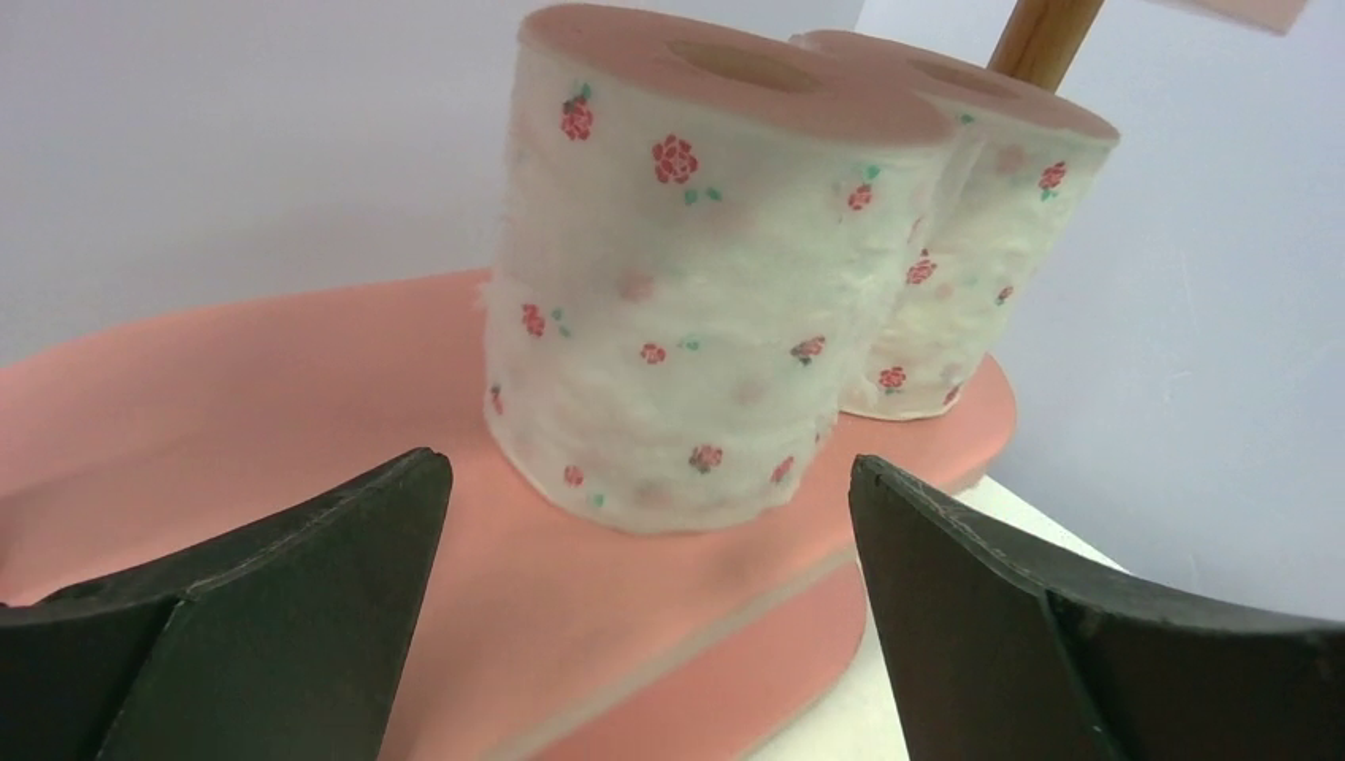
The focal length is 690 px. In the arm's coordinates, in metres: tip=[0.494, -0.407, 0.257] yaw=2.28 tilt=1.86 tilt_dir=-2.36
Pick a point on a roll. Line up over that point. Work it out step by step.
Roll: pixel (725, 173)
Where the gripper would land: (607, 596)
Offset right in the image ≈ 0.002 m
Offset up in the image ≈ 0.018 m
Image right, in the arm's axes = (cos(yaw), sin(yaw)) = (cos(2.28), sin(2.28)) = (-0.651, 0.759)
Image up, in the arm's axes = (-sin(yaw), cos(yaw)) = (-0.759, -0.651)
Move = offset right × image right + offset up × image up = 0.002 × (-0.651, 0.759) + 0.018 × (-0.759, -0.651) = (-0.015, -0.010) m
Target = tip + move = (0.494, -0.407) + (-0.015, -0.010) = (0.479, -0.417) m
Distance to move = √((-0.015)² + (-0.010)²) = 0.018 m
Lined up before moving (within 0.02 m)? 0.018 < 0.02, so yes
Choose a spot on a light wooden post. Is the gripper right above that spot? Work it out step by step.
Light wooden post: pixel (1044, 35)
Where the gripper would land: (607, 596)
Offset right in the image ≈ 0.130 m
Offset up in the image ≈ 0.184 m
Image right, in the arm's axes = (cos(yaw), sin(yaw)) = (cos(2.28), sin(2.28)) = (-0.651, 0.759)
Image up, in the arm's axes = (-sin(yaw), cos(yaw)) = (-0.759, -0.651)
Move = offset right × image right + offset up × image up = 0.130 × (-0.651, 0.759) + 0.184 × (-0.759, -0.651) = (-0.224, -0.021) m
Target = tip + move = (0.494, -0.407) + (-0.224, -0.021) = (0.270, -0.428) m
Distance to move = √((-0.224)² + (-0.021)²) = 0.225 m
Lined up (within 0.02 m)? 0.225 ≥ 0.02, so no
